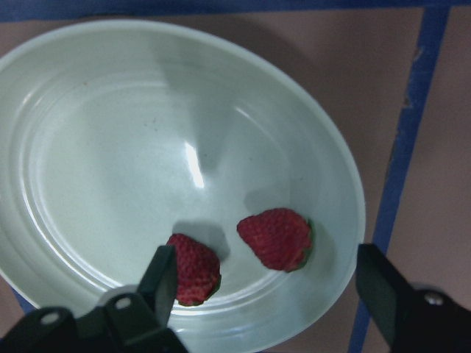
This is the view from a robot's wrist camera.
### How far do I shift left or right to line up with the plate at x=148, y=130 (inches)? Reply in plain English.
Close to 2.1 in to the left.

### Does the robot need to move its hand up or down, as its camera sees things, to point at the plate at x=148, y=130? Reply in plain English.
Move up in the image.

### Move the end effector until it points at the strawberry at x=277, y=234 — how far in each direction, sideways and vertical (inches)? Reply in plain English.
About 0.2 in to the right and 0.3 in up.

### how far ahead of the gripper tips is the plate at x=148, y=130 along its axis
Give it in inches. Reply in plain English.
0.3 in ahead.

